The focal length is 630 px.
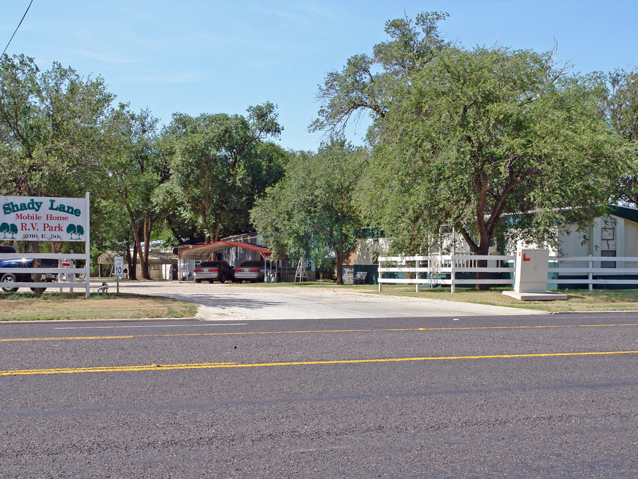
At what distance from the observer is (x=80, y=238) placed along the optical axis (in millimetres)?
19039

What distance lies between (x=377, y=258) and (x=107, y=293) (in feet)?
42.8

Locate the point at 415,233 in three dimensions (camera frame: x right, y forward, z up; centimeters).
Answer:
(352, 2283, 21)

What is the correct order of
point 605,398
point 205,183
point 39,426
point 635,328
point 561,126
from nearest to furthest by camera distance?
point 39,426 → point 605,398 → point 635,328 → point 561,126 → point 205,183

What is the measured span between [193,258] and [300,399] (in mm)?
42484

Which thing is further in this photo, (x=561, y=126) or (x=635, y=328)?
(x=561, y=126)

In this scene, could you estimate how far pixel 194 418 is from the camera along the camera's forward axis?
16.7ft

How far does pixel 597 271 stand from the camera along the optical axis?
72.1ft

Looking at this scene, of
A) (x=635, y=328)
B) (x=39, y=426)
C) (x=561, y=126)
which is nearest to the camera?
(x=39, y=426)

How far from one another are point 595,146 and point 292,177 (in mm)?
20015

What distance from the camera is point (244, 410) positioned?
17.6 ft

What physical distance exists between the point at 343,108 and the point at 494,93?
1547 centimetres

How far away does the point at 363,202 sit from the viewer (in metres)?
24.9

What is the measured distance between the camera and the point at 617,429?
16.1ft

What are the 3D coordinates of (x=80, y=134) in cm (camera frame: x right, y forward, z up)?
(-794, 2101, 351)

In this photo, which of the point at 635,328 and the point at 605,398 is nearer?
the point at 605,398

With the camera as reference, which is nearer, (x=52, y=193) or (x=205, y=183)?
(x=52, y=193)

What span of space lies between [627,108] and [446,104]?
71.5ft

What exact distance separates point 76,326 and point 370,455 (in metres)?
9.11

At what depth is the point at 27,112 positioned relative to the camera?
2082 cm

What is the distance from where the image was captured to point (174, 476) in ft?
12.7

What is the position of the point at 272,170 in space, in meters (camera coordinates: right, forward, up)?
(-3.45, 47.03, 5.15)

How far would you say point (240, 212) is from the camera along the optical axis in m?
46.5
